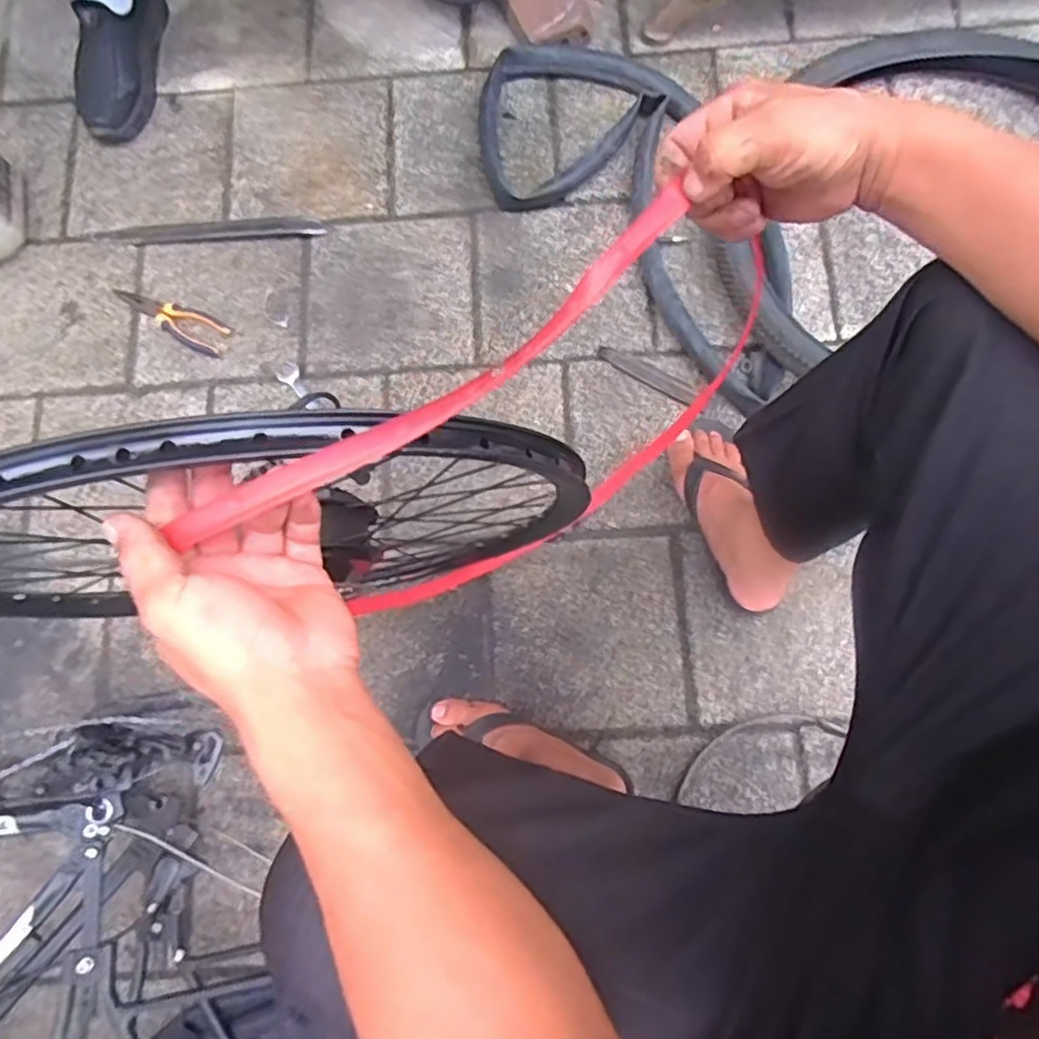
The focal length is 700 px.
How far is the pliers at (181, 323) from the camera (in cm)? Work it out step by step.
Edge pixels: (113, 290), (221, 345)
Actual size across the line of sight ≈ 17.2 cm
Size in pixels = √((221 - 113)² + (345 - 290)²) = 121 px
Depth = focal length · actual size / size in pixels = 700 · 17.2 / 121 = 99.5 cm
